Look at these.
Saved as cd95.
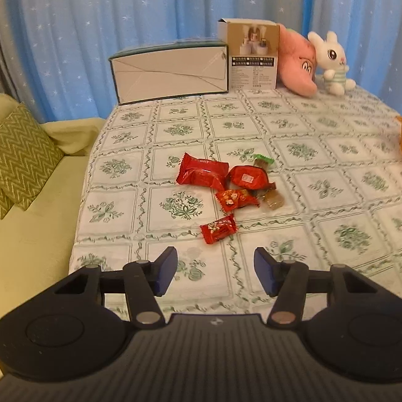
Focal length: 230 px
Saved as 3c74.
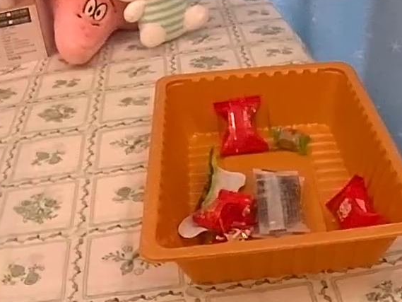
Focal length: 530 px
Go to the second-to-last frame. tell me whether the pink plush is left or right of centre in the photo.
right
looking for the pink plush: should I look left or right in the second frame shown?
left
